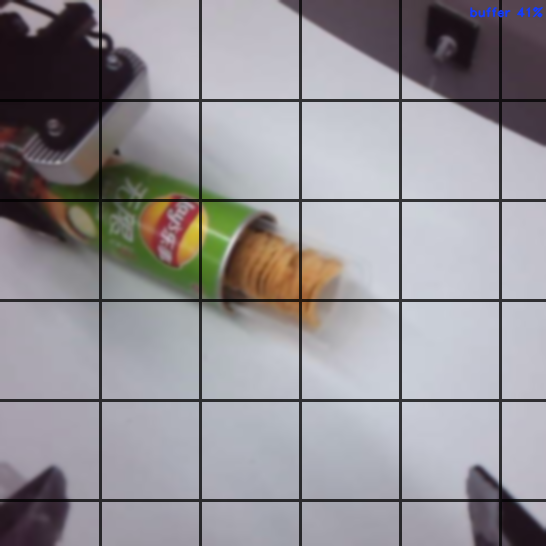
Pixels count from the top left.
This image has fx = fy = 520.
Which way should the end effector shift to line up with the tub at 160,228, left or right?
Left

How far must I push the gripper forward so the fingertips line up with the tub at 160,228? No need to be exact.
21 cm

